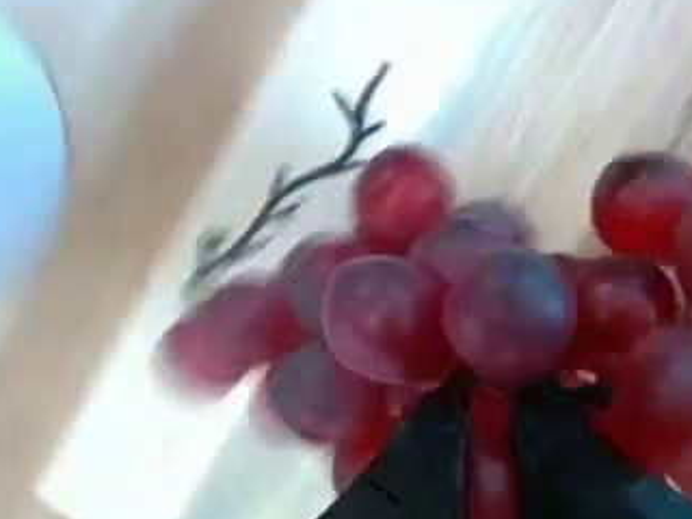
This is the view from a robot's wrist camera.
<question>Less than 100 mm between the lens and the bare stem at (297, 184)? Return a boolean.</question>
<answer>False</answer>
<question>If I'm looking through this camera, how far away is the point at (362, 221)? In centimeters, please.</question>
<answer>12.3 cm.</answer>
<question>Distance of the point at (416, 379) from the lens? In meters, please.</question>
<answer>0.103 m.</answer>
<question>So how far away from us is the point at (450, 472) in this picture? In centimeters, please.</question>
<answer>7.3 cm.</answer>
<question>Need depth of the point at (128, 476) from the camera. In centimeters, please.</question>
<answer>21.9 cm.</answer>
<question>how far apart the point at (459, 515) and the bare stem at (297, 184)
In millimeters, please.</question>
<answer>137 mm.</answer>
